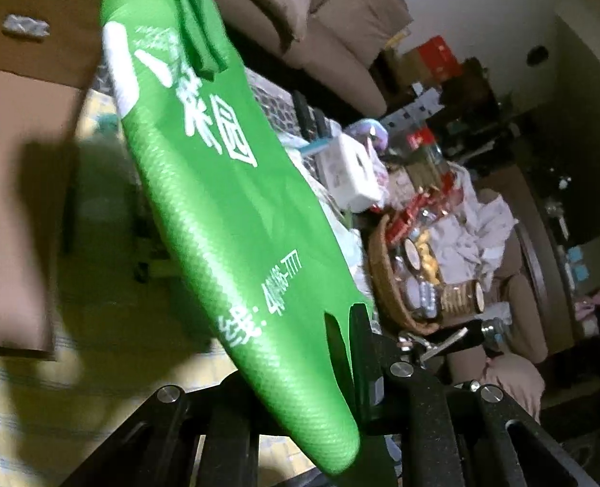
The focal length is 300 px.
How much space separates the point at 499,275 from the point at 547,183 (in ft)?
3.071

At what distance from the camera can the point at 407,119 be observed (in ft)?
6.672

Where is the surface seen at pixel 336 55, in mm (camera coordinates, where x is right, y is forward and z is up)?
(166, 1263, 947)

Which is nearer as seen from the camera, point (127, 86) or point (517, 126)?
point (127, 86)

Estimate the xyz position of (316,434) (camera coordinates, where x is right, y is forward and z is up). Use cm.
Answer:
(0.3, 6.1, -4.7)

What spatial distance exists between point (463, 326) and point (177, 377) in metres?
0.701

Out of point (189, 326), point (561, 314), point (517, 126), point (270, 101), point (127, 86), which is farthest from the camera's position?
point (517, 126)

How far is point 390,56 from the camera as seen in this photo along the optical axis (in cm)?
161.2

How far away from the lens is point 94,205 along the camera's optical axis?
283 mm

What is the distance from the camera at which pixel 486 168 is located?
2.604m

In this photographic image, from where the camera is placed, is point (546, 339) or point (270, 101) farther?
point (546, 339)

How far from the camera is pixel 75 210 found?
0.261 meters

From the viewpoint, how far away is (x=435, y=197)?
0.785 metres

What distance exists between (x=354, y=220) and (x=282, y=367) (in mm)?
723

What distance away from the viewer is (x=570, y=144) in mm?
1948

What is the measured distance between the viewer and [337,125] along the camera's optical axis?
2.894 ft

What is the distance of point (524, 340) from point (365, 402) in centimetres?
192.5

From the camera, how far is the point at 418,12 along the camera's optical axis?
5.030 ft

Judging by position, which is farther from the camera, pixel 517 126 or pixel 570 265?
pixel 517 126

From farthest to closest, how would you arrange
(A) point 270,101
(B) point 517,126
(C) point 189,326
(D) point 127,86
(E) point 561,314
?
(B) point 517,126 → (E) point 561,314 → (A) point 270,101 → (C) point 189,326 → (D) point 127,86

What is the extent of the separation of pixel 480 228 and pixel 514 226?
46.6 cm

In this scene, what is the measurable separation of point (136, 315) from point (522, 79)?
3.642 m

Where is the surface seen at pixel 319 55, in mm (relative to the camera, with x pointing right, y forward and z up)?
(67, 1113, 826)
